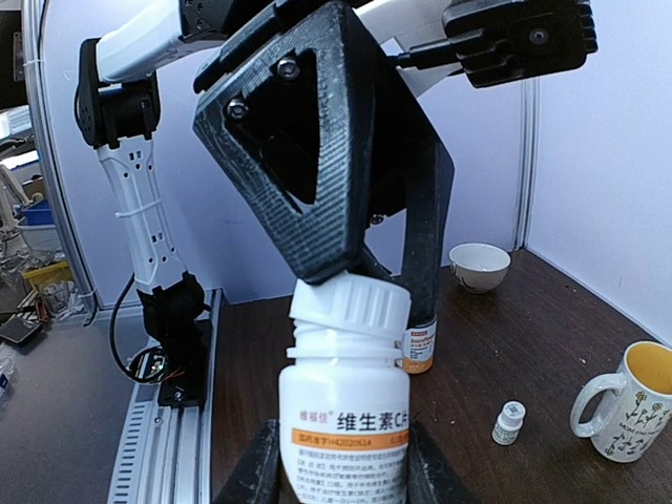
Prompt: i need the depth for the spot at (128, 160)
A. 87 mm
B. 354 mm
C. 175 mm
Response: B.

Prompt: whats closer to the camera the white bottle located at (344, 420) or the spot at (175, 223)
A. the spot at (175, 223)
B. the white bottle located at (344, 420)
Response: B.

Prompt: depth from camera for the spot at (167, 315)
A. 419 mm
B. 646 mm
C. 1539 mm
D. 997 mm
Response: A.

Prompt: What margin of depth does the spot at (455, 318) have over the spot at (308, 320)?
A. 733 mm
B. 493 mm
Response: B.

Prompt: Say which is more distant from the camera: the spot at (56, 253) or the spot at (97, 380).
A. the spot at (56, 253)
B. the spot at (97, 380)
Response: A.

